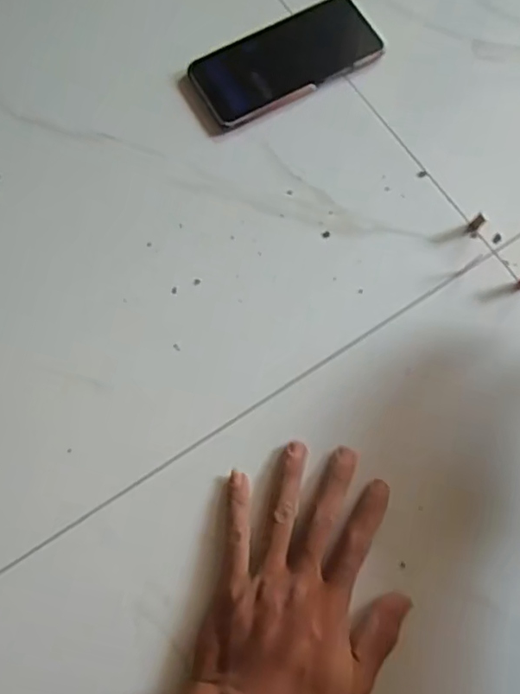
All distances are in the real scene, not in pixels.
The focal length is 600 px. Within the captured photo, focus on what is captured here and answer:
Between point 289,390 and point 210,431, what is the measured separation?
6.9cm

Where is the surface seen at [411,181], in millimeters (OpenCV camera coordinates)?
(130, -142, 513)

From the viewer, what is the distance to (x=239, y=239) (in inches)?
19.75

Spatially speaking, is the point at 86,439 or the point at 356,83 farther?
the point at 356,83

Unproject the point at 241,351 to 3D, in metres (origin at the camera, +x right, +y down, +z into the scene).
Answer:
(-0.015, 0.003, 0.477)

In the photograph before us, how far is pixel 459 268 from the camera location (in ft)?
1.61

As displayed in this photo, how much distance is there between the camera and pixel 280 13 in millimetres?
546

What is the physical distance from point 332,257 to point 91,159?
0.747 ft

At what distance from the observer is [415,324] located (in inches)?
18.93

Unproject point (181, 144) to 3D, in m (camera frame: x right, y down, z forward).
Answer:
(-0.069, -0.178, 0.522)

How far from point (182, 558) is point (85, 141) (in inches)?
13.99

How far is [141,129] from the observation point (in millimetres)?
524

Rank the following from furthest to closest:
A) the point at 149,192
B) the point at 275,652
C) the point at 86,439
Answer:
the point at 149,192 > the point at 86,439 > the point at 275,652

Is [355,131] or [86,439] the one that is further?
[355,131]

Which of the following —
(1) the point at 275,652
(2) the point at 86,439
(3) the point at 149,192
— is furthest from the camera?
(3) the point at 149,192

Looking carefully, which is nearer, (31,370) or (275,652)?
(275,652)

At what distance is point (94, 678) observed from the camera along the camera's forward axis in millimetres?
416

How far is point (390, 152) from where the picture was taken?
0.52m

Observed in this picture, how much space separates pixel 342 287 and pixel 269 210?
9.2 centimetres

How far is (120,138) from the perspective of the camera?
1.712ft

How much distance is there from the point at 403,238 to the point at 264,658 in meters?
0.33

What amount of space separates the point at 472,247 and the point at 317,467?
220mm

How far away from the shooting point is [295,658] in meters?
0.39
